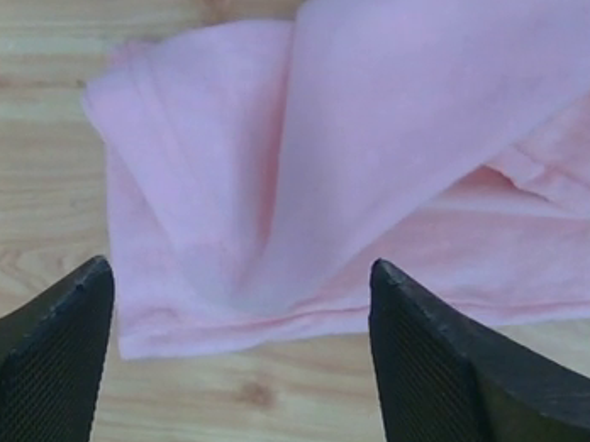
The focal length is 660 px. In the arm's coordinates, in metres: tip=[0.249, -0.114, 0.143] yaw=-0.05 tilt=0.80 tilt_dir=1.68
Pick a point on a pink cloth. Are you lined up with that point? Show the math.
Pink cloth: pixel (516, 109)
Spot straight below the gripper: (288, 222)
Error right in the image ≈ 0.084 m
Error up in the image ≈ 0.045 m
Image right, in the arm's axes = (cos(yaw), sin(yaw)) = (cos(-0.05), sin(-0.05)) = (0.999, -0.050)
Image up, in the arm's axes = (-sin(yaw), cos(yaw)) = (0.050, 0.999)
Move = error right · image right + error up · image up = 0.084 · (0.999, -0.050) + 0.045 · (0.050, 0.999) = (0.086, 0.041) m
Goal = tip + move = (0.249, -0.114) + (0.086, 0.041) = (0.335, -0.073) m
Length of the move = √(0.086² + 0.041²) = 0.095 m
Lined up (within 0.02 m)? 0.095 ≥ 0.02, so no
